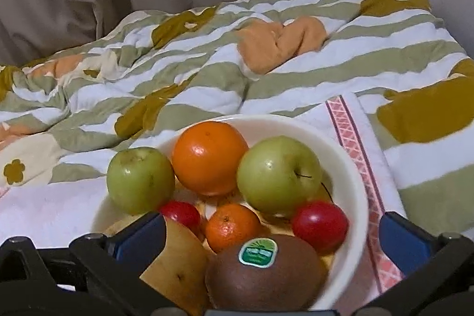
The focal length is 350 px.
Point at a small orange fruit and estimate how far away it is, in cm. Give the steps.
Position in the image: (209, 152)
Endpoints: (196, 192), (219, 121)
Apparent size = sqrt((219 - 196)**2 + (192 - 121)**2) = 75 px
True size ~ 5.5 cm
Distance = focal length * true size / apparent size = 350 * 5.5 / 75 = 25.7 cm
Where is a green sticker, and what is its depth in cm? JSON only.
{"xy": [258, 253], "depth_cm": 17.2}
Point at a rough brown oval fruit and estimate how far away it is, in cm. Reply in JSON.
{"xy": [287, 285], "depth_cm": 16.5}
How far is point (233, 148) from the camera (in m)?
0.245
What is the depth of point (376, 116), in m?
0.475
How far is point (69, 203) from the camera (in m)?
0.305
